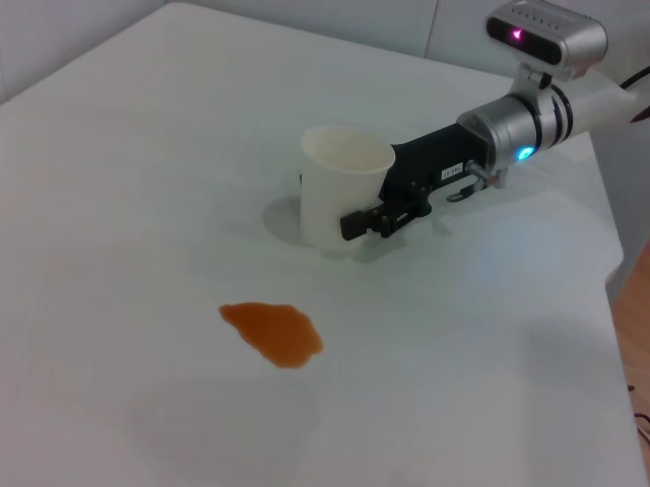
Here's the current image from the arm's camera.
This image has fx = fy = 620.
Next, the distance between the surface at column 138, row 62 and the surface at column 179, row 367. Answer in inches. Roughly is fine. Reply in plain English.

The vector from the surface at column 138, row 62 to the surface at column 179, row 367 has a length of 18in.

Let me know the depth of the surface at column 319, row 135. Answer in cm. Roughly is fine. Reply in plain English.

The surface at column 319, row 135 lies at roughly 48cm from the camera.

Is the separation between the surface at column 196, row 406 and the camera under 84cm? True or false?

True.

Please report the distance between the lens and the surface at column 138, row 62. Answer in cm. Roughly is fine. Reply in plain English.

The camera sees the surface at column 138, row 62 at a depth of 72cm.

